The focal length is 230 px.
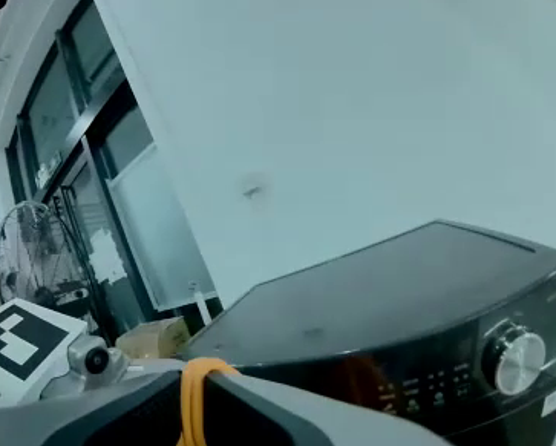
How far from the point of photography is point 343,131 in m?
0.907

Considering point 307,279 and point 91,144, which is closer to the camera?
point 307,279

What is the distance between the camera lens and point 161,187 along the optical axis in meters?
1.555

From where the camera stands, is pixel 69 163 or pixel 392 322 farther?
pixel 69 163

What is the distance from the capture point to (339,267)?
0.594 m

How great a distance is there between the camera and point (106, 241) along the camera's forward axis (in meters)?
1.708

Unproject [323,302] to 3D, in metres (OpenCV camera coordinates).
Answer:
(0.081, 0.129, 0.385)

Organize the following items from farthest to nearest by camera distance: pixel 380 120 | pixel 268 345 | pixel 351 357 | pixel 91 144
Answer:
pixel 91 144
pixel 380 120
pixel 268 345
pixel 351 357

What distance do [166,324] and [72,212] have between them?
1.783 meters

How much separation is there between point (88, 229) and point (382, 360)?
251.8cm

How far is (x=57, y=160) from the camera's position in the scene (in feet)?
5.607

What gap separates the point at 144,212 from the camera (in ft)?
5.277

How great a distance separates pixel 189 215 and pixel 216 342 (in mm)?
855

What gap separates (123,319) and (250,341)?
83.17 inches

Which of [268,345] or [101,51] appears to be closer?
[268,345]

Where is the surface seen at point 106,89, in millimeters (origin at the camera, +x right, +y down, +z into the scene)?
(-1299, -1187, 1467)

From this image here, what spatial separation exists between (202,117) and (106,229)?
1.457m

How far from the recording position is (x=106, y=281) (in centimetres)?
174.8

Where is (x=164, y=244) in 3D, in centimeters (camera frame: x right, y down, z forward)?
(-83.8, 14.8, 158.6)

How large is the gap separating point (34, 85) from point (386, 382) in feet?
14.840

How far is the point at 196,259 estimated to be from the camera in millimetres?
1533

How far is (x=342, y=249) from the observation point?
94.4 centimetres

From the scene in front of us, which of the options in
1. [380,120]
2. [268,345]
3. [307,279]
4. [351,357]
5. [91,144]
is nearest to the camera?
[351,357]
